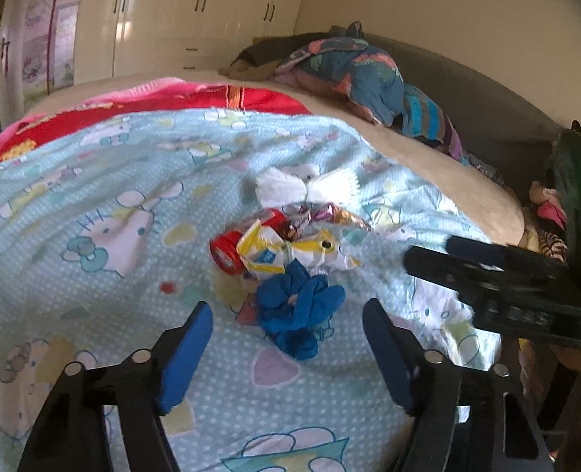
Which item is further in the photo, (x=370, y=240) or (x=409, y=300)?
(x=370, y=240)

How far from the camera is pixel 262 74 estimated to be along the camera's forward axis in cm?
131.9

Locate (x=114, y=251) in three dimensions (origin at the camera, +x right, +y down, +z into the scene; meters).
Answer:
(-0.156, 0.013, 0.188)

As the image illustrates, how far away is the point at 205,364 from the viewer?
0.468 feet

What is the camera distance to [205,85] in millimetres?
654

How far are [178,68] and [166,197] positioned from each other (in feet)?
8.568

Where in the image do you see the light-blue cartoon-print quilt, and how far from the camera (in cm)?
(77, 236), 17.8 cm

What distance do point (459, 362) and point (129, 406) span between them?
0.906ft

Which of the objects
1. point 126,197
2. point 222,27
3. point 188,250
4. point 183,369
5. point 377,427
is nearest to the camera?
point 183,369

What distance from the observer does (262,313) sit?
18.1 centimetres

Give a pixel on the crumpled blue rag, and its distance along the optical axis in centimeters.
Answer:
(299, 307), 15.6 centimeters

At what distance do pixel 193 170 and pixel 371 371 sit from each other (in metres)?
0.298

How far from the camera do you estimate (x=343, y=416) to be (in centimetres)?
12.7

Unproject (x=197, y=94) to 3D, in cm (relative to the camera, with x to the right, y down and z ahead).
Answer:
(-25.6, -39.7, 60.5)

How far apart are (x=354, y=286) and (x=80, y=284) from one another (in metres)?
0.244

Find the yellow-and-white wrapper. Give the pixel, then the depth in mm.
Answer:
(281, 251), 211 mm

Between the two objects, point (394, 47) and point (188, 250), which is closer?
point (188, 250)

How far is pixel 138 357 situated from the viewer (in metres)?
0.066

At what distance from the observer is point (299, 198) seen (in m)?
0.302

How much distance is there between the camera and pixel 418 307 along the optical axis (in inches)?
9.23
